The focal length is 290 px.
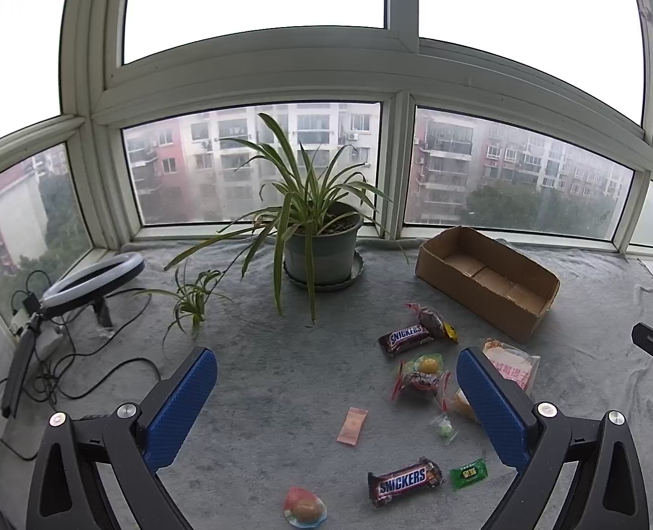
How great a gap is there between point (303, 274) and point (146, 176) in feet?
1.665

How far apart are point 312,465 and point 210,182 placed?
2.012 ft

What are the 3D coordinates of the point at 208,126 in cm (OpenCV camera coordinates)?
(-26.4, -30.7, 54.9)

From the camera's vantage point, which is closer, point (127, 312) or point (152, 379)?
point (152, 379)

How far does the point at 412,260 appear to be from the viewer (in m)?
0.587

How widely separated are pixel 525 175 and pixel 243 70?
0.682 m

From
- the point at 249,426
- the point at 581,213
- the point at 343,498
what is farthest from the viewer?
the point at 581,213

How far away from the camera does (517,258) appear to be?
1.629 feet

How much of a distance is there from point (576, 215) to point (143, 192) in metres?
1.240

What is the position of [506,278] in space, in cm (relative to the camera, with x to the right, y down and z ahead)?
(37.8, 2.9, 52.0)

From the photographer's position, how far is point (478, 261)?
57.2 cm

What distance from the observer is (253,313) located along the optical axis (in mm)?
457

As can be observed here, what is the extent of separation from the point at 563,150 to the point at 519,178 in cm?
16.9

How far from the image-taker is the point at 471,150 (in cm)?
55.7

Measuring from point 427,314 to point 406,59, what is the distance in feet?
1.454

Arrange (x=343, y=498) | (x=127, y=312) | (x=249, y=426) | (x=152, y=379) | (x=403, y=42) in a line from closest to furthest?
1. (x=343, y=498)
2. (x=249, y=426)
3. (x=152, y=379)
4. (x=403, y=42)
5. (x=127, y=312)

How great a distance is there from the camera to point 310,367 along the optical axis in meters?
0.371

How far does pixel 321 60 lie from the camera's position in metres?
0.417

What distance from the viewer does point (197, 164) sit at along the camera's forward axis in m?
0.601

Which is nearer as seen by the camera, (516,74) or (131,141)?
(516,74)

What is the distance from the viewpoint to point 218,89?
1.475ft

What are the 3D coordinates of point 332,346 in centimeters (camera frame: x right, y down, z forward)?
(0.9, 11.7, 40.2)

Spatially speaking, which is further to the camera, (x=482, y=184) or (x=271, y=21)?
(x=482, y=184)
